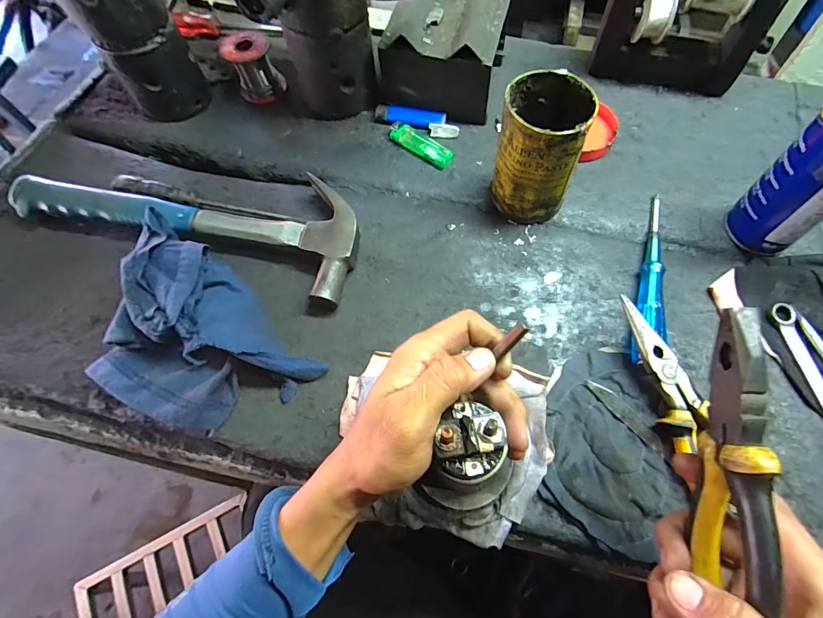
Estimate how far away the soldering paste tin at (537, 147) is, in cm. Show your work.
Opposite edges: (567, 70), (510, 220)
Physical size parallel to the image plane ~ 15.0 cm
Size in pixels = sqrt((567 - 510)**2 + (220 - 70)**2) = 160 px
Focal length ~ 410 px
Distance = focal length * physical size / size in pixels = 410 * 15.0 / 160 = 38.4 cm
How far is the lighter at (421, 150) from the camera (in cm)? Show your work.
Opposite edges: (390, 128), (451, 163)
Physical size parallel to the image plane ~ 7.7 cm
Size in pixels = sqrt((451 - 390)**2 + (163 - 128)**2) = 70 px
Distance = focal length * physical size / size in pixels = 410 * 7.7 / 70 = 45.1 cm
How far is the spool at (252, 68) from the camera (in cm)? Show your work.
Opposite edges: (236, 31), (268, 105)
Physical size parallel to the image plane ~ 9.2 cm
Size in pixels = sqrt((268 - 236)**2 + (105 - 31)**2) = 81 px
Distance = focal length * physical size / size in pixels = 410 * 9.2 / 81 = 46.6 cm
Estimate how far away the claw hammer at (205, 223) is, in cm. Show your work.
Opposite edges: (14, 179), (346, 280)
Physical size parallel to the image plane ~ 34.3 cm
Size in pixels = sqrt((346 - 14)**2 + (280 - 179)**2) = 347 px
Distance = focal length * physical size / size in pixels = 410 * 34.3 / 347 = 40.5 cm
